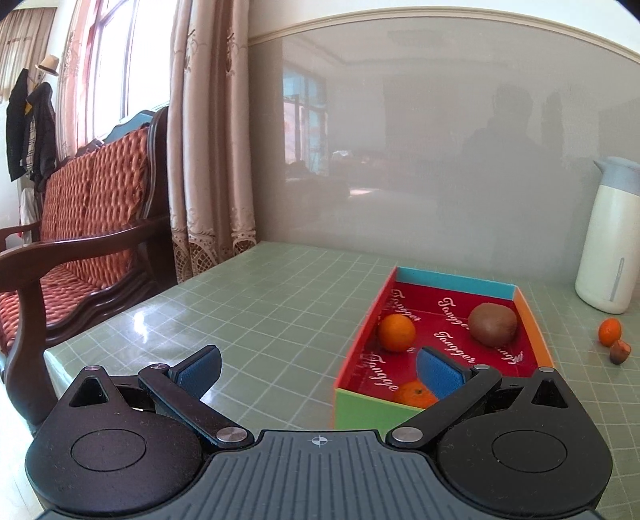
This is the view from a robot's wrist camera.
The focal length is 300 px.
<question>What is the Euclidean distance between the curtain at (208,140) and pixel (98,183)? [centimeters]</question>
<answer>58.9 cm.</answer>
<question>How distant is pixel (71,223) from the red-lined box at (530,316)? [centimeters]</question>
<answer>149.2 cm.</answer>
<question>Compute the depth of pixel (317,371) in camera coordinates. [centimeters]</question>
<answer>27.3 cm.</answer>
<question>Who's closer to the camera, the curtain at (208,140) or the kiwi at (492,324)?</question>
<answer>The kiwi.</answer>
